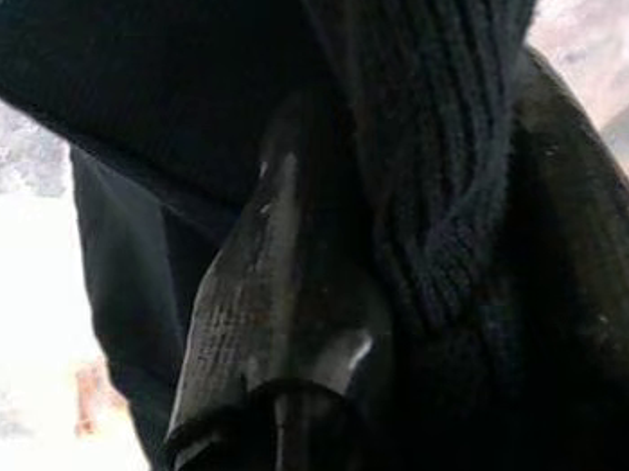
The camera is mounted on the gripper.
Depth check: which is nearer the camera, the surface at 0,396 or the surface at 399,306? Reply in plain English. In this photo, of the surface at 0,396 and the surface at 399,306, the one closer to the camera is the surface at 399,306.
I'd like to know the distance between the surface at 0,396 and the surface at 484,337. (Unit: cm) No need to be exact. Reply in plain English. The distance from the surface at 0,396 to the surface at 484,337 is 81 cm.
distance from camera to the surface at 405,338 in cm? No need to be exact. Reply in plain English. The camera is separated from the surface at 405,338 by 6 cm.
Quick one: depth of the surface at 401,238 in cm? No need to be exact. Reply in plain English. In this image, the depth of the surface at 401,238 is roughly 6 cm.
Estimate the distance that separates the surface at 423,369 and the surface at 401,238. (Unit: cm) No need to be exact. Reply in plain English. The real-world distance between the surface at 423,369 and the surface at 401,238 is approximately 1 cm.
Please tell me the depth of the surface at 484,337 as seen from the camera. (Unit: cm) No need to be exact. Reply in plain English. The camera is separated from the surface at 484,337 by 6 cm.
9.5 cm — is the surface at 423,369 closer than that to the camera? Yes
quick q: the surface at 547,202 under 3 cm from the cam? No
